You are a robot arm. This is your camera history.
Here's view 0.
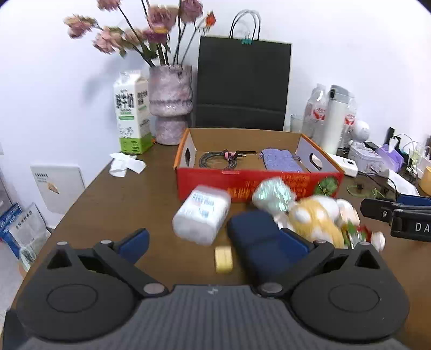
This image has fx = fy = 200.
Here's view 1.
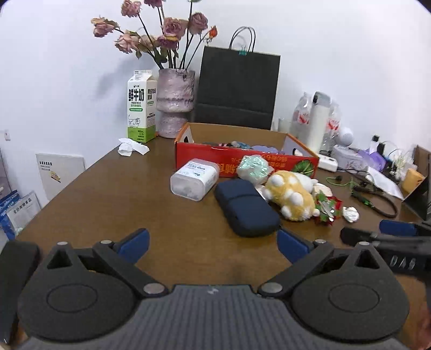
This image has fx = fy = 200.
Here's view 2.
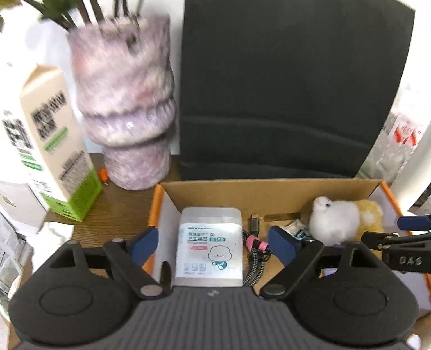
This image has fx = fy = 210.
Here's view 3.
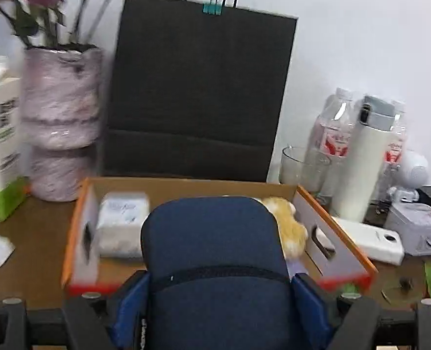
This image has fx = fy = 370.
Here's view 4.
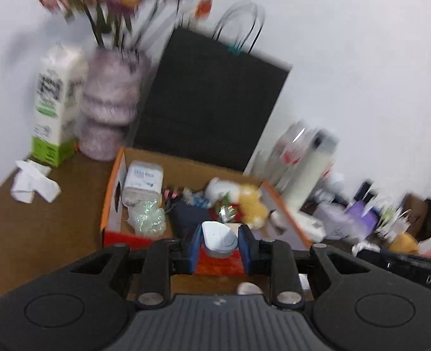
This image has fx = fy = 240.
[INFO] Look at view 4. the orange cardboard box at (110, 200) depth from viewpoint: 11.7 in
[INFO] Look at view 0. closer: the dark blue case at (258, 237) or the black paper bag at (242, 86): the dark blue case
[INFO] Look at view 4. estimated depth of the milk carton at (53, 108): 13.3 in
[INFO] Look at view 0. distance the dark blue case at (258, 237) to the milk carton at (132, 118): 16.6 in
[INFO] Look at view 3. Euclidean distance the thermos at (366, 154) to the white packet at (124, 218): 14.8 in
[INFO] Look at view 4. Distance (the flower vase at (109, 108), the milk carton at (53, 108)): 4.5 in
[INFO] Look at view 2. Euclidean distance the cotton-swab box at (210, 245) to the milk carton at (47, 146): 8.0 in
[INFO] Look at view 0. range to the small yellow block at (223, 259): 9.7 in
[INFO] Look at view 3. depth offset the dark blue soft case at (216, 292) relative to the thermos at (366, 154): -16.6 in
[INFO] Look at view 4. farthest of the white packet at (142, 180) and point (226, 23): point (226, 23)
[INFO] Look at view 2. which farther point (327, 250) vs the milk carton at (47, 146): the milk carton at (47, 146)
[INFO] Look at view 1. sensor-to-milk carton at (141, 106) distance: 21.7 in
